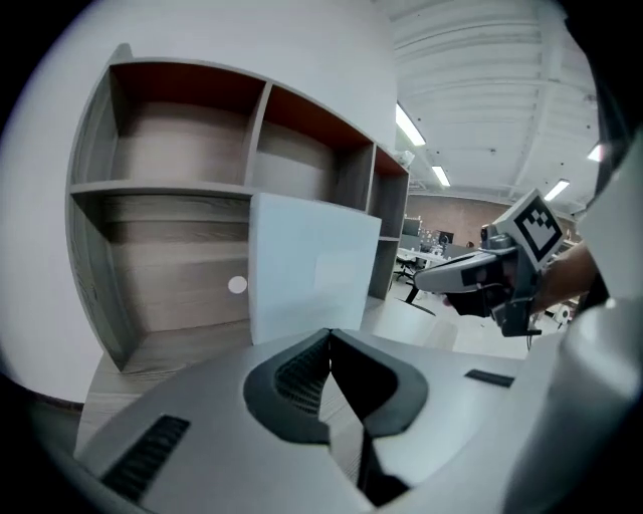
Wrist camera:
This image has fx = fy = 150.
In the actual world, point column 420, row 196 is how far from point column 353, row 164?
200.2 in.
how far apart point column 261, row 132 and point column 417, row 247
106.3 in.
quick check: point column 261, row 132 or point column 420, row 196 closer to cam?
Point column 261, row 132.
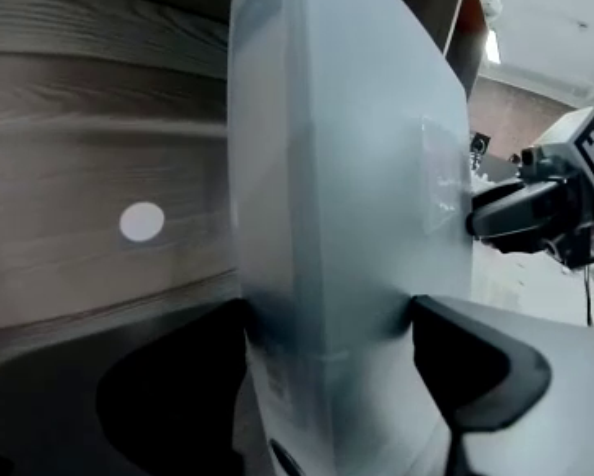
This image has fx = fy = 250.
In the actual world, point column 409, row 236 is how far from point column 517, row 79?
210.5 in.
how far apart point column 472, row 84 and point column 226, row 182
21.6 in.
quick check: point column 409, row 236 or point column 490, row 69 closer to cam?
Point column 409, row 236.
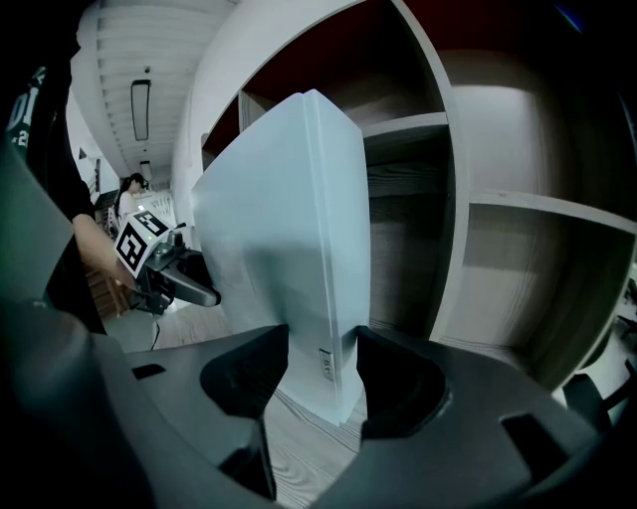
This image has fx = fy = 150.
In the actual world, point column 381, row 140 is how far from point column 451, row 324?
13.2 in.
how far apart point column 241, row 228 and point column 391, row 256
10.3 in.
quick check: point column 241, row 228 or point column 272, row 379 closer to cam?
Point column 272, row 379.
